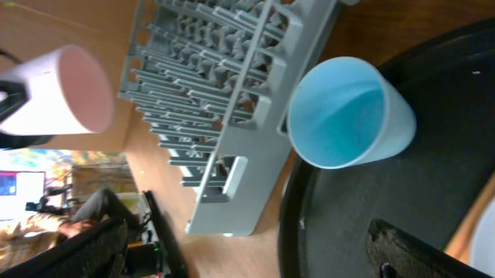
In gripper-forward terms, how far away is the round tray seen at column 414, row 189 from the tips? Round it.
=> 0.10 meters more.
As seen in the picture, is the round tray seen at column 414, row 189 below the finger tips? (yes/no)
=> No.
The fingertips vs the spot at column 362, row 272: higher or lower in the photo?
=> In the photo, the fingertips appear higher than the spot at column 362, row 272.
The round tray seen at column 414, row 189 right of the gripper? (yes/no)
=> Yes
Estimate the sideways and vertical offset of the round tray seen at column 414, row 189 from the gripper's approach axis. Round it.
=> Shift 0.14 meters to the right and 0.05 meters down.
